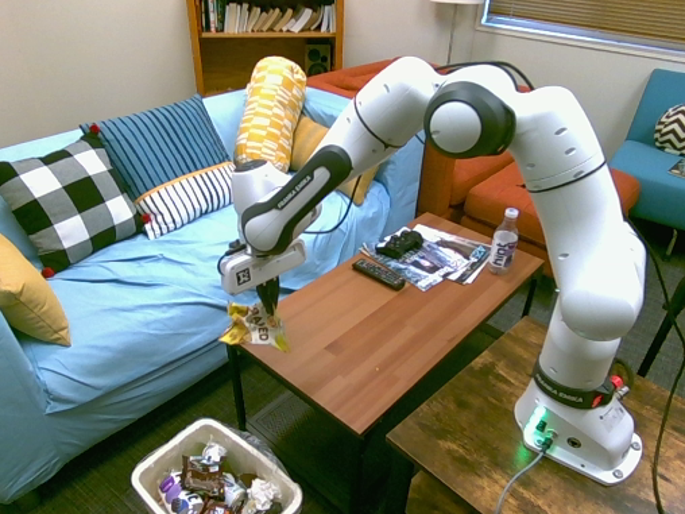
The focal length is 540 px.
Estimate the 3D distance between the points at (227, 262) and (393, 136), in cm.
42.2
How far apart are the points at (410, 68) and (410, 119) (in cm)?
7.1
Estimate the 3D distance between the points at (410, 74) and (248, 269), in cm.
50.0
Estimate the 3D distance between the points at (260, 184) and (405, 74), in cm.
34.4
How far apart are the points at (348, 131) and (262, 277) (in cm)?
39.6
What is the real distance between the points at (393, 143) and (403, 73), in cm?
10.4
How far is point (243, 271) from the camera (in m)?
1.069
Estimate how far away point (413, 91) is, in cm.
76.4
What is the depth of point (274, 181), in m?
0.982
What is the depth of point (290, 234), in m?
0.902
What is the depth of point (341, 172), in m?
0.831
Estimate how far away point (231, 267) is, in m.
1.042
